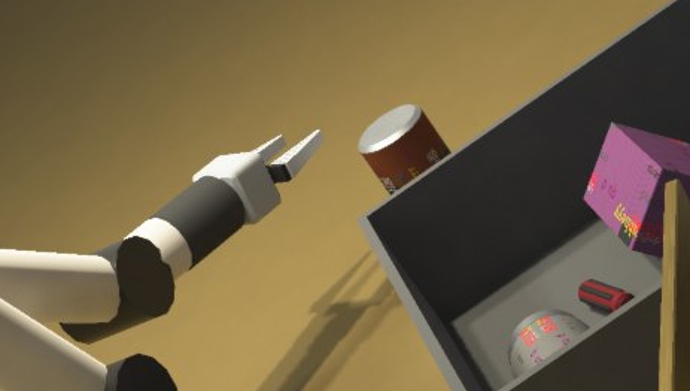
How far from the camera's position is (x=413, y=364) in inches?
64.85

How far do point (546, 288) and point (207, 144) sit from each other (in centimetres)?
90.5

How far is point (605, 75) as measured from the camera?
5.345ft

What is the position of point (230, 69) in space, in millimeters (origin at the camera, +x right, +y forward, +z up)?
(-152, 2649, 167)

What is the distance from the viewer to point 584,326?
142.8 centimetres

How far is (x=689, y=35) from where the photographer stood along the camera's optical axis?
1.631 m

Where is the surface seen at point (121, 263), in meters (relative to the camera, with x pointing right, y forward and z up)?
(-0.179, 1.598, -0.054)

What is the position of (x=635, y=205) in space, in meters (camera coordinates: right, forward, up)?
(0.211, 1.461, -0.007)

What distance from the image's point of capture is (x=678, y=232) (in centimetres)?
107.5

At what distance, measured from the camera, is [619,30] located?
6.473 feet

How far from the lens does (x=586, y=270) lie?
1.599 m

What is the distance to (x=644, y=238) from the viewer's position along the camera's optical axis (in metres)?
1.447

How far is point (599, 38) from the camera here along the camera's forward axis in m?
1.986
